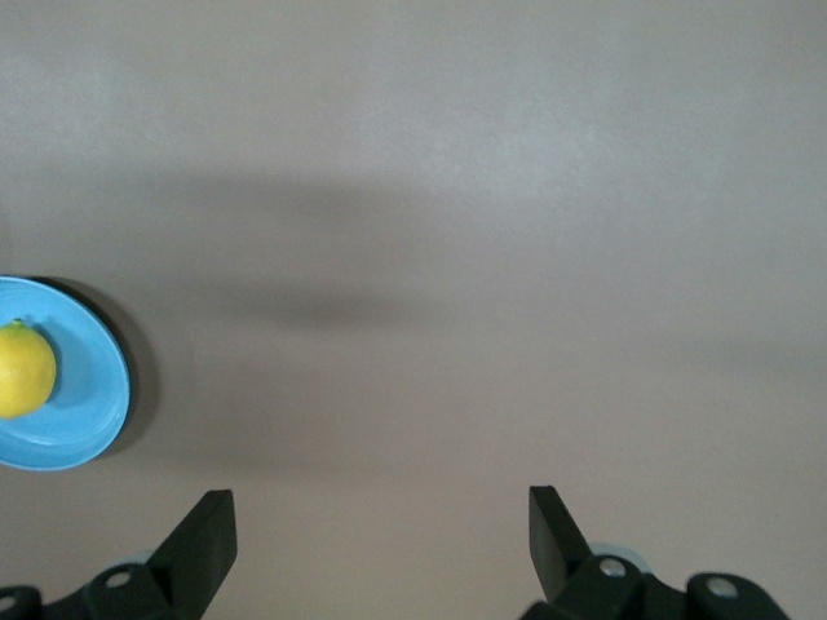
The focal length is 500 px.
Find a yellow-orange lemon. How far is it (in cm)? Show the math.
Position in the image: (23, 370)
Opposite edges: (29, 327), (29, 412)
Size in pixels = 412 - 327 = 85 px
True size ≈ 7.8 cm
Distance from the camera = focal length · true size / size in pixels = 500 · 7.8 / 85 = 45.9 cm
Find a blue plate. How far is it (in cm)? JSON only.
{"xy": [84, 413], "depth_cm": 50.1}
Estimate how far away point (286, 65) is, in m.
0.42
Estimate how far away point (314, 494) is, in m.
0.54
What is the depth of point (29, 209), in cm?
45.5
